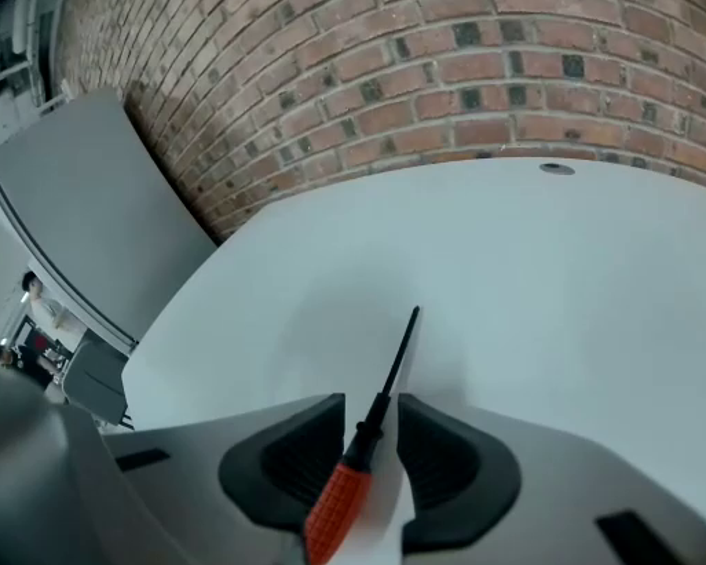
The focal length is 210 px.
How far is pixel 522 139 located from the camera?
279mm

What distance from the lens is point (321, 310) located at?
0.656ft

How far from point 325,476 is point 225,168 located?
811 millimetres

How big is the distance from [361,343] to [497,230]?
0.596 ft

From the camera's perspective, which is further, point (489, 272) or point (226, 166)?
point (226, 166)

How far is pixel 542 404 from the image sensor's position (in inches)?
3.04

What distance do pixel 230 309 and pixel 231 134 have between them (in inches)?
21.38

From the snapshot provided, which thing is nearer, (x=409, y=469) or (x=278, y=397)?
(x=409, y=469)

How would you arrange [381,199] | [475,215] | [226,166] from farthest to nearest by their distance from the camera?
[226,166] > [381,199] > [475,215]

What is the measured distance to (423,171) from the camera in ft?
1.22

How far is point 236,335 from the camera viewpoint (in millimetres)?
226

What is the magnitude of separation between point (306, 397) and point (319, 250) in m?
0.20

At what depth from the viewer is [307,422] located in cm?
7.5

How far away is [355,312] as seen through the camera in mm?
182

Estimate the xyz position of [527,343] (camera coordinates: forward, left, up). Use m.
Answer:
(0.104, -0.113, -0.039)

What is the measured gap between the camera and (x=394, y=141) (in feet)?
1.27

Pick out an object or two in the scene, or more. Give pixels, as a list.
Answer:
- orange-handled screwdriver (335, 502)

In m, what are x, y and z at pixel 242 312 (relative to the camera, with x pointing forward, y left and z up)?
(0.255, 0.146, -0.038)
